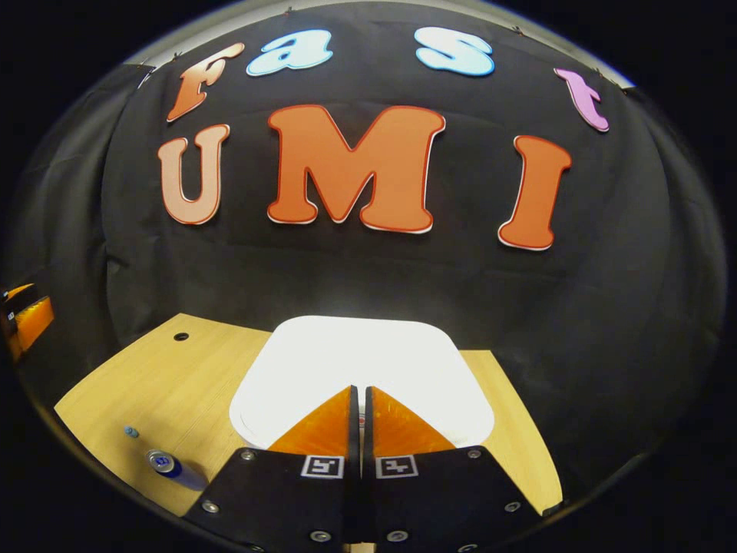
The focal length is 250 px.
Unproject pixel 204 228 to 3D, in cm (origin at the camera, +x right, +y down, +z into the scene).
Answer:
(-41.1, -14.2, 50.8)

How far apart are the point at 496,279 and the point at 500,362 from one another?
1.085 feet

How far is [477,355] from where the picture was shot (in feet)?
1.99

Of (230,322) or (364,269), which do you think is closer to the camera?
(364,269)

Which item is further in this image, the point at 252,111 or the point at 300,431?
the point at 252,111

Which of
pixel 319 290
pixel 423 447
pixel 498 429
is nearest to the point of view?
pixel 423 447

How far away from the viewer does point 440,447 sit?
2.88 inches

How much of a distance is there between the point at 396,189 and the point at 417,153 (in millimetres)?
91

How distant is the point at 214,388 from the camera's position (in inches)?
16.61

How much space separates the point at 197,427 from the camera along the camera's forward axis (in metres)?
0.30

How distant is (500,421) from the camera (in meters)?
0.38

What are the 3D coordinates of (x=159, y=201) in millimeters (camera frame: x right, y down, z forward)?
(-596, -253, 478)

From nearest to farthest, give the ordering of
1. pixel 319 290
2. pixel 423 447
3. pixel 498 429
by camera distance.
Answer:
pixel 423 447 → pixel 498 429 → pixel 319 290

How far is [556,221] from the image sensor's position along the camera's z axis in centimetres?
42.6

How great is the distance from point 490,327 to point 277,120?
0.74m

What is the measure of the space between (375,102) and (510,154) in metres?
0.28

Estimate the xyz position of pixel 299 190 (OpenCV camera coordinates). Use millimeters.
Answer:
(-137, -197, 449)

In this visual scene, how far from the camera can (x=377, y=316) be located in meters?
0.58

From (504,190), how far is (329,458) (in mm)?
531

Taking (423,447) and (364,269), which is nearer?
(423,447)

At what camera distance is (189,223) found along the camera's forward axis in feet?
1.65

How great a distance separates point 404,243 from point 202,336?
63.7 centimetres

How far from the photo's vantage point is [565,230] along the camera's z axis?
431 millimetres
